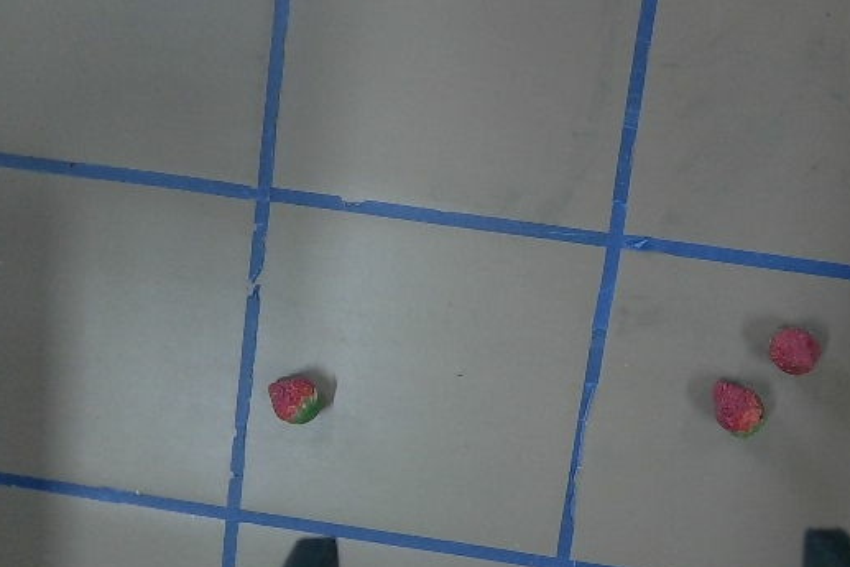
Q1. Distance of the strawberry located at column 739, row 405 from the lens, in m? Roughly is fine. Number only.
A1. 0.50

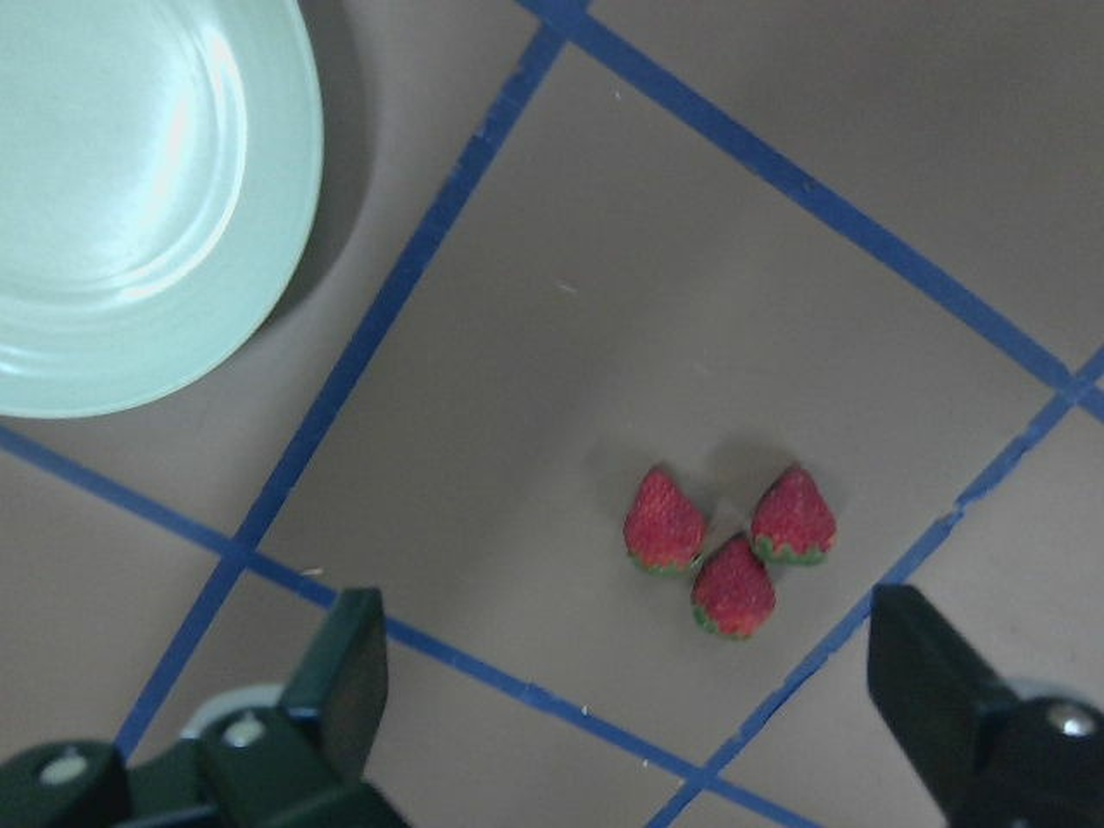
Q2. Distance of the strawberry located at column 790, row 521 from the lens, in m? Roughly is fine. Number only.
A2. 0.30

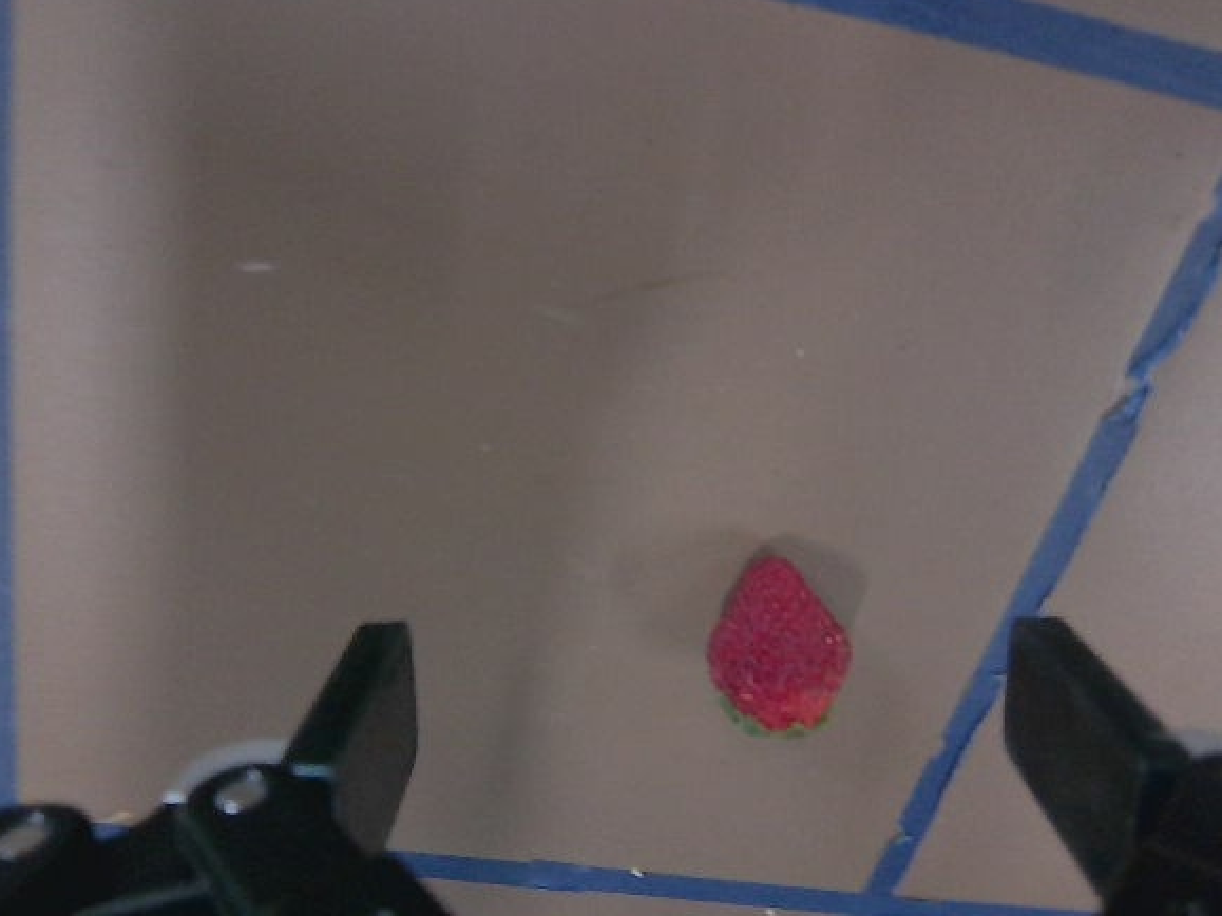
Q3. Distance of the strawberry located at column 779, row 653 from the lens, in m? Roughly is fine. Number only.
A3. 0.21

